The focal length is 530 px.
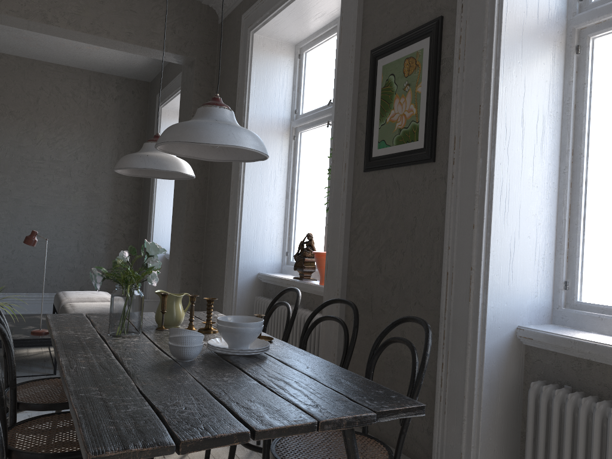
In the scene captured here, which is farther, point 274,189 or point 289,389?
point 274,189

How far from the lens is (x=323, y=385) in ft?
5.50

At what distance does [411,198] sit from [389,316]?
21.5 inches

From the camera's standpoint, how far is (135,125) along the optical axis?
7463 mm

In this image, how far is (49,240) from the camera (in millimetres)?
6931

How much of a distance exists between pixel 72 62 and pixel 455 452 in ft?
22.6

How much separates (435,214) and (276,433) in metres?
1.21

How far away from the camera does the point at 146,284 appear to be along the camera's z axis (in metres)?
6.77

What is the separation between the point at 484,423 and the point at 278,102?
305 cm

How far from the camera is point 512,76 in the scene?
77.7 inches

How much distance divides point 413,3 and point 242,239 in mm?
2275

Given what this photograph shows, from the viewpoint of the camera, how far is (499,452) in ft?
6.43

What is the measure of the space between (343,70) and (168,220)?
4598 mm

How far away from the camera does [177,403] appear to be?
140cm

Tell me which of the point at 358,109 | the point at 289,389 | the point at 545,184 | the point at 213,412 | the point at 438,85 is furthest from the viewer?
the point at 358,109

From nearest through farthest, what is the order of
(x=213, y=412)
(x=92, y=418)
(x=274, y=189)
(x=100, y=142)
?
(x=92, y=418) → (x=213, y=412) → (x=274, y=189) → (x=100, y=142)

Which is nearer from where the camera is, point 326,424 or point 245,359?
point 326,424

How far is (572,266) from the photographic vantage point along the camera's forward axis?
6.80 feet

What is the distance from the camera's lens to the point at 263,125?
13.7ft

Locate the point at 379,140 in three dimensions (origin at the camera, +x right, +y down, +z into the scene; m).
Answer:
(0.25, -0.43, 2.56)

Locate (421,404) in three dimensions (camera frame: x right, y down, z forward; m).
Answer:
(0.27, 0.50, 1.53)

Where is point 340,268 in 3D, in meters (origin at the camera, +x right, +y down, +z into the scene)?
(0.06, 0.20, 2.74)

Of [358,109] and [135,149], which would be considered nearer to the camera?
[358,109]
